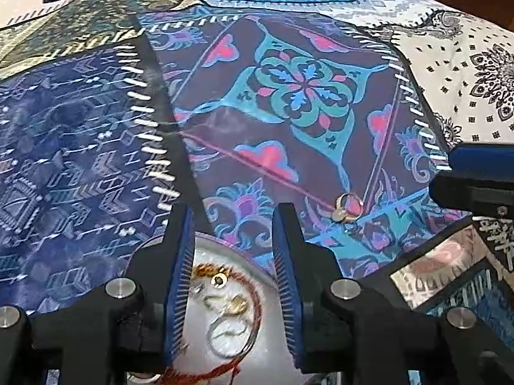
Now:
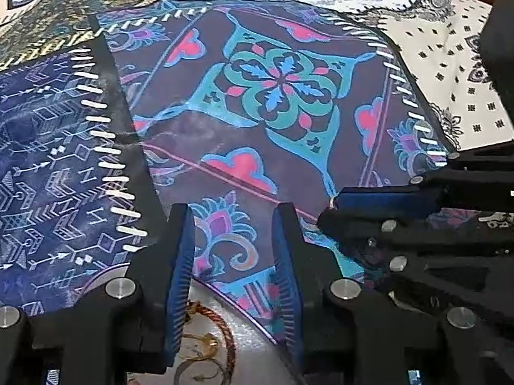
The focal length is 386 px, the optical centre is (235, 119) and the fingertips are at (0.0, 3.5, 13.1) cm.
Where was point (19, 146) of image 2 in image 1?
[68, 129]
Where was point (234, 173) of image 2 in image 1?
[262, 162]
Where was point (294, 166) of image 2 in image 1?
[314, 159]
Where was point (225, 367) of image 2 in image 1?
[252, 324]
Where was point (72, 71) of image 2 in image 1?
[119, 65]
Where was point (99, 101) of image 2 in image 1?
[143, 93]
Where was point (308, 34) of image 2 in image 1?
[328, 45]
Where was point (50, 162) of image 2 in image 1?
[97, 145]
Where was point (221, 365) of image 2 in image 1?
[249, 322]
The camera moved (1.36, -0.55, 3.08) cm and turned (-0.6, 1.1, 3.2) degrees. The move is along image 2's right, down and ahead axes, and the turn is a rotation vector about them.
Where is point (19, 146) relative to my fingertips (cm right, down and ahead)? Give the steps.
Same point in image 1: (68, 129)
Lens distortion: too large to triangulate
Depth by eye ~ 19.2 cm
Right of the camera ~ -12.2 cm
Down from the camera ~ 1.5 cm
From the fingertips = (right, down, depth) - fingertips = (-12.2, 1.5, 19.2) - (0.0, 3.5, 13.1) = (-12.2, -2.0, 6.1) cm
Between the fingers? no
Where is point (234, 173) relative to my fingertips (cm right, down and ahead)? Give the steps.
Same point in image 1: (262, 162)
Lens distortion: small
With the camera's turn undone = (262, 162) rotated by (0.6, -1.1, -3.2) degrees = (257, 157)
Disparity in x = 257 - 234 = 23 px
Pixels from centre = 257 - 235 = 22 px
Depth = (focal length * move right - pixels from centre * move ahead) / disparity = (386 * 1.36 - 22 * 3.08) / 23 = (524.96 - 67.76) / 23 = 457.2 / 23 = 19.9 cm
Right of the camera = (x - centre x) * depth / focal length = (234 - 235) * 19.9 / 386 = -0.1 cm
Down from the camera = (y - centre y) * depth / focal length = (173 - 119) * 19.9 / 386 = 2.8 cm
From the fingertips = (right, down, depth) - fingertips = (-0.1, 2.8, 19.9) - (0.0, 3.5, 13.1) = (-0.1, -0.7, 6.8) cm
Between the fingers? no
